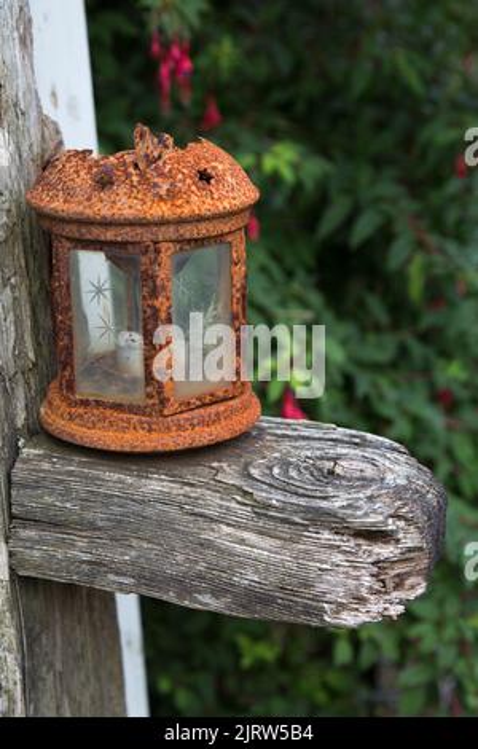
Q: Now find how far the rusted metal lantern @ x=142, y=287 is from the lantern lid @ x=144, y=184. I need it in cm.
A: about 5.1 centimeters
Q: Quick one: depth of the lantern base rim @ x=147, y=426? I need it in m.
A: about 0.808 meters
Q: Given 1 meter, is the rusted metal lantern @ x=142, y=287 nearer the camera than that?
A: yes
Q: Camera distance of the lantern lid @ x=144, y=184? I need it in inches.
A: about 30.9 inches
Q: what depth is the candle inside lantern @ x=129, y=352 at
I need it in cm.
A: about 80.8 centimeters
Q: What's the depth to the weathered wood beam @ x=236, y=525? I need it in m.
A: about 0.810 meters
